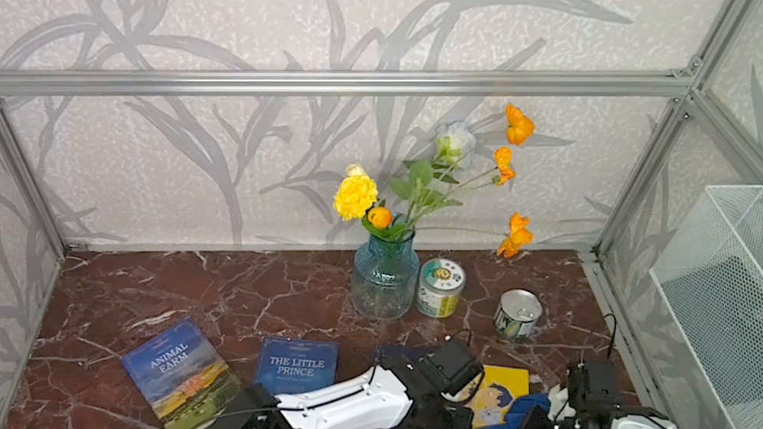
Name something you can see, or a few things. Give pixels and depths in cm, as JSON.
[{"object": "blue landscape cover book", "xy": [179, 375], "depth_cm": 101.9}, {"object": "glass vase with flowers", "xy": [386, 272], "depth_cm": 103.4}, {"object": "white wire mesh basket", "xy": [723, 273], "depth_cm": 94.6}, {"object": "green labelled tin can", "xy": [441, 279], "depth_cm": 106.6}, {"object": "open silver tin can", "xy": [520, 310], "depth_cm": 105.8}]
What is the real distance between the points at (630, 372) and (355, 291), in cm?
52.9
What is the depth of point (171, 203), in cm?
118.5
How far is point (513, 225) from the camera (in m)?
0.914
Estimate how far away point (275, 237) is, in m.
1.256
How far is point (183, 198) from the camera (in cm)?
117.9
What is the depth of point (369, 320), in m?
1.113
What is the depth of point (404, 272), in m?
1.035
